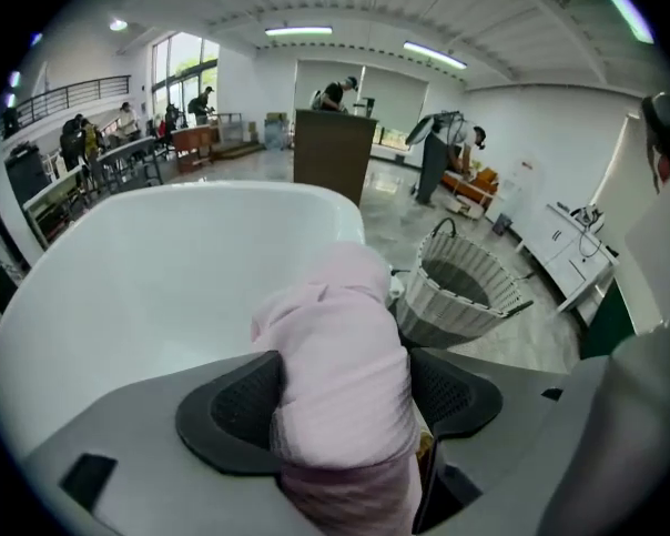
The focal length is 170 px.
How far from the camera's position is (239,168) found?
234.9cm

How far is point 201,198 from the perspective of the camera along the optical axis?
24.4 cm

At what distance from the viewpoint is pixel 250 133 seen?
362.2 cm

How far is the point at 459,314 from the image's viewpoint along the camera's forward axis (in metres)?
0.36

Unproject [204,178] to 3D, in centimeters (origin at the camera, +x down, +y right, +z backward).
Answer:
(-130.7, -192.3, -198.0)

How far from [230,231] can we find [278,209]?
0.09 metres

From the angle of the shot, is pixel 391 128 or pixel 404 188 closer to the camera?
pixel 404 188

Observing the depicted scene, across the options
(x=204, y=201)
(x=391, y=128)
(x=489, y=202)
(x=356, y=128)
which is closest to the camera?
(x=204, y=201)

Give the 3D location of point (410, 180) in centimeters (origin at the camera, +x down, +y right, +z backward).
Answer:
(-176.9, 149.2, -293.9)

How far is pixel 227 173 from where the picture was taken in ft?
6.96

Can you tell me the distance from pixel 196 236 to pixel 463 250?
2.823ft

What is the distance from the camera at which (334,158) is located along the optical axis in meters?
0.93

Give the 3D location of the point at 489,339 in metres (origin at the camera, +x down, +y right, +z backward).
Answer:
(0.403, 0.862, -0.679)

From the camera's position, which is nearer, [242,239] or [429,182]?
[242,239]

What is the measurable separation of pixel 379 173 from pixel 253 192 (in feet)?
10.72

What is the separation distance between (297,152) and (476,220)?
260.6 cm

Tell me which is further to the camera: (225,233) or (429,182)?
(429,182)

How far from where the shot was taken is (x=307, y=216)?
0.794 feet

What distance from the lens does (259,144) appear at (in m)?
3.75

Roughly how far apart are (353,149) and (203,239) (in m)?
0.97

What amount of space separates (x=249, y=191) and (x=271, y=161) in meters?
3.31

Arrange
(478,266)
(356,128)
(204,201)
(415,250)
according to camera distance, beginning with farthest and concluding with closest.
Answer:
1. (415,250)
2. (356,128)
3. (478,266)
4. (204,201)

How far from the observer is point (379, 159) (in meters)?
4.38
